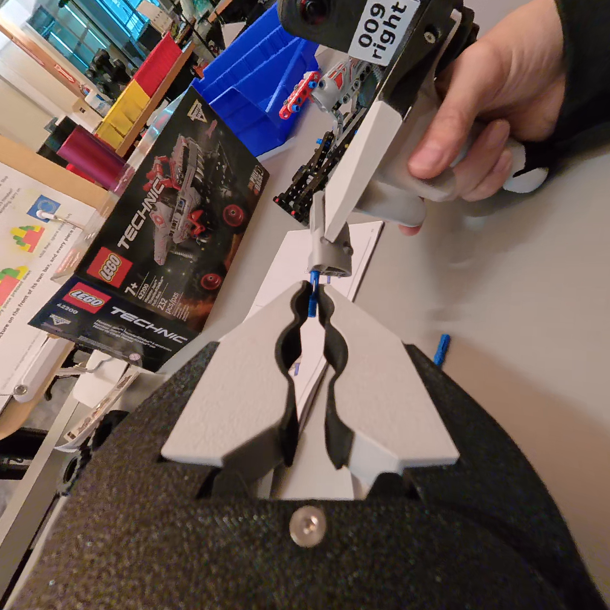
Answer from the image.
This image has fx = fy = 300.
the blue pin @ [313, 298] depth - 13.7 cm
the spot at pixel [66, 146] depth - 49.4 cm
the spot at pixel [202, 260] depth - 37.9 cm
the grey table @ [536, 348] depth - 16.0 cm
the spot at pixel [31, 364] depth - 34.6 cm
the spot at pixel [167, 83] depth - 177.1 cm
